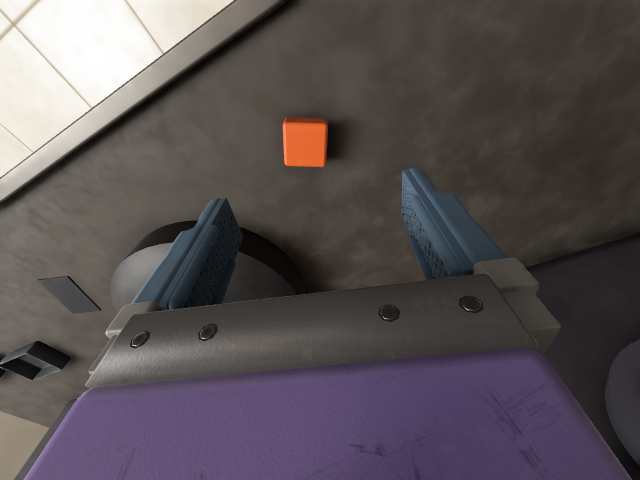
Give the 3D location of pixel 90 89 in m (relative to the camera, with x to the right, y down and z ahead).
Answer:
(-0.681, -0.447, 0.798)

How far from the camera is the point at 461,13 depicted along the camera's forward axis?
0.237 metres

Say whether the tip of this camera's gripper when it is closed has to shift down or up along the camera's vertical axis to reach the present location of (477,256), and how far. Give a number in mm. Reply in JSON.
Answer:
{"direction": "down", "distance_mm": 24}

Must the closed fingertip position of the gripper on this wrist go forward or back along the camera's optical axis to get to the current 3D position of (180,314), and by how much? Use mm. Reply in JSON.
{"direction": "back", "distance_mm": 81}

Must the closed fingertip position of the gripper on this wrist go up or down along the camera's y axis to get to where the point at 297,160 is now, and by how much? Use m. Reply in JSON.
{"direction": "up", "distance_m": 0.066}

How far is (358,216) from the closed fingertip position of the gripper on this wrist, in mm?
217

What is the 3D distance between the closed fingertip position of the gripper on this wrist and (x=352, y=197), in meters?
0.201

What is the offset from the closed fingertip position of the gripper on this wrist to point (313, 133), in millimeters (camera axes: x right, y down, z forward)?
(-4, -89, 120)

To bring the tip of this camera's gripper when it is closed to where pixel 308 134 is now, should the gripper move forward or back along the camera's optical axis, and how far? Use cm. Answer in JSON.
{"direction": "forward", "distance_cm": 12.1}

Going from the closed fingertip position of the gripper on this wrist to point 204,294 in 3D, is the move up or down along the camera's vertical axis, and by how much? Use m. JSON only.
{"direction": "down", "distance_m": 0.042}

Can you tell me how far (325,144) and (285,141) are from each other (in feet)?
0.136

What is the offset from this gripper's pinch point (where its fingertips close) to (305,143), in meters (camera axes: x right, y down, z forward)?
(-0.013, -0.081, 0.126)

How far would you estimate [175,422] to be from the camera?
0.161 ft

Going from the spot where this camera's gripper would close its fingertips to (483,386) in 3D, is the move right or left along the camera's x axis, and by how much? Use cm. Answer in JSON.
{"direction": "right", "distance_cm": 3.0}

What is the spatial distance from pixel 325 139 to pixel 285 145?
0.138 feet

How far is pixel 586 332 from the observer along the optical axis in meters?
0.308

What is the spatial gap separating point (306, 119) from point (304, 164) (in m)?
0.045

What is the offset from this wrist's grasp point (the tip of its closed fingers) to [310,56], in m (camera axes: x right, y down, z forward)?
(-0.007, -0.155, 0.103)

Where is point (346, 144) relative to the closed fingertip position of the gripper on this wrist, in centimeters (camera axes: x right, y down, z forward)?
(3.2, -8.9, 15.2)

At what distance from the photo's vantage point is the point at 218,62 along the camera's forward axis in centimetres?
25.8
